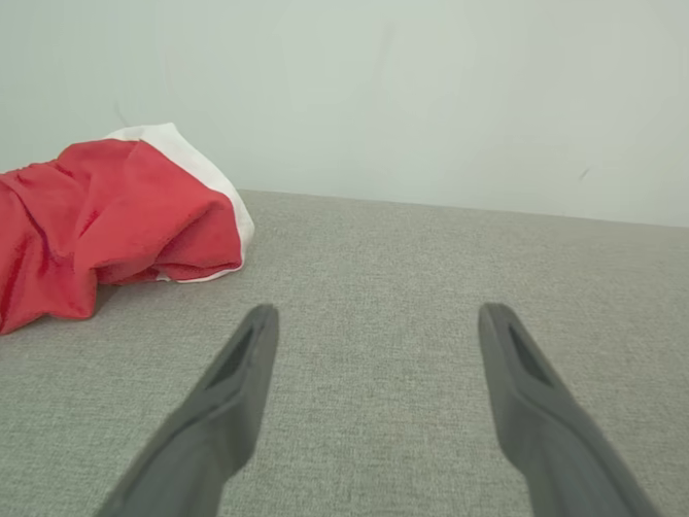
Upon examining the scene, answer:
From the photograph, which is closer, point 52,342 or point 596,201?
point 52,342

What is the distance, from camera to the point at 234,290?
310 mm

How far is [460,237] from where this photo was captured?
1.295ft

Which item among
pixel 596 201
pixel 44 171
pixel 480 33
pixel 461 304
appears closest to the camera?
pixel 461 304

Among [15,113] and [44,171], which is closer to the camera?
[44,171]

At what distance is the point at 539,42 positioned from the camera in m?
0.57

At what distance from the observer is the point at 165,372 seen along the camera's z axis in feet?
0.81

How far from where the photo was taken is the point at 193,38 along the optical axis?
1.949 ft

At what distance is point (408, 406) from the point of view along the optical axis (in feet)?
0.76

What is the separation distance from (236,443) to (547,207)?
0.64 m

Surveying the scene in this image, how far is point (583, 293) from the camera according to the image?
1.059 ft

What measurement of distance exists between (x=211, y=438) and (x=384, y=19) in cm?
57.8

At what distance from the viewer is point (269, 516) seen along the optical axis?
186 mm

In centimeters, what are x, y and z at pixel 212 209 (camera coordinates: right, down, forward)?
(-7.7, -2.8, 29.9)

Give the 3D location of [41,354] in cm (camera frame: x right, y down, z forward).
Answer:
(-15.6, 5.0, 25.8)

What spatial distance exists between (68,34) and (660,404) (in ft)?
2.25

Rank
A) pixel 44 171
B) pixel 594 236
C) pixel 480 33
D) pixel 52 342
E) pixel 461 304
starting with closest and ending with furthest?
pixel 52 342
pixel 461 304
pixel 44 171
pixel 594 236
pixel 480 33

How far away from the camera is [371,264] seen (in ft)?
1.13

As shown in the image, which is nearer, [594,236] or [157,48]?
[594,236]

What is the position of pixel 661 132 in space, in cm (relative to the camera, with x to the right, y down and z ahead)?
(38.6, -15.4, 59.4)

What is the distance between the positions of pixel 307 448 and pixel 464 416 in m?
0.07

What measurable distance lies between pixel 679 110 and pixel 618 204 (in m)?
0.13

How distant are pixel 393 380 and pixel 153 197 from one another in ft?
0.56
